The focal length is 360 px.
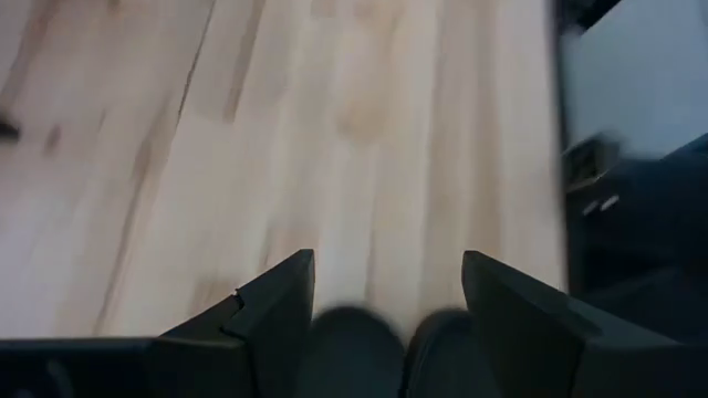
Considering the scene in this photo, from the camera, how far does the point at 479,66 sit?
39.1 centimetres

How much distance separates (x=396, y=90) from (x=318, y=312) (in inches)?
8.89

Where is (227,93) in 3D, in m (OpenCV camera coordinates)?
(-0.117, -0.099, 0.323)

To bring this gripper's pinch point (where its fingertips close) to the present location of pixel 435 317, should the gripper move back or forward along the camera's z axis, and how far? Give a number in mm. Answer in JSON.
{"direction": "forward", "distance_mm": 179}

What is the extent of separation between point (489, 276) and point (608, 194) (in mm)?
322

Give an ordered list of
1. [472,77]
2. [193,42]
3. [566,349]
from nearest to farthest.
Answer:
[566,349], [193,42], [472,77]

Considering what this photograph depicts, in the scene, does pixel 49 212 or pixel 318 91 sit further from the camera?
pixel 318 91

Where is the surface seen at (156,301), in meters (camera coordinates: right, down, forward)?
(-0.150, 0.074, 0.266)

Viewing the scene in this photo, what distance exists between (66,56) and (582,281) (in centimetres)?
50.6

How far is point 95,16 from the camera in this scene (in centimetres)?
31.6

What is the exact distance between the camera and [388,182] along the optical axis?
33.2cm

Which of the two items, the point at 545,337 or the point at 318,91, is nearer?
the point at 545,337

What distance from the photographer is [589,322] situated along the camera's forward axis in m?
0.063

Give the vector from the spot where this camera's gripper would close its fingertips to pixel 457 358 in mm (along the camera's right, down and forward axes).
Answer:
(65, 99, 159)

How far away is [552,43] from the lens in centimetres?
42.2

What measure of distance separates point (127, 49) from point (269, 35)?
125 millimetres

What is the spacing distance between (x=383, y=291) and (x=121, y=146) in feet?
0.812

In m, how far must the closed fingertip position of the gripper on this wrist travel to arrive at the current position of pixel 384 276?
0.203

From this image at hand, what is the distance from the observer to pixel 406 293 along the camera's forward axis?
0.307 m

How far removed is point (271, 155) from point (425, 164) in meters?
0.144

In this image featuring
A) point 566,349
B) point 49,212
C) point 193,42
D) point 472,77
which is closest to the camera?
point 566,349

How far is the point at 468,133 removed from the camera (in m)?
0.364

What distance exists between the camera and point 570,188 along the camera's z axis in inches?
13.89

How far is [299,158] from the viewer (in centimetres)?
32.0

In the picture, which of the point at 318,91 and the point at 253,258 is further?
the point at 318,91

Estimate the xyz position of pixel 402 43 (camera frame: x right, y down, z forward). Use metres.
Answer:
(0.047, -0.168, 0.377)

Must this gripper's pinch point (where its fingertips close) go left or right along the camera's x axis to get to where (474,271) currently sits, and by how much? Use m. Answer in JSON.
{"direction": "right", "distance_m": 0.021}
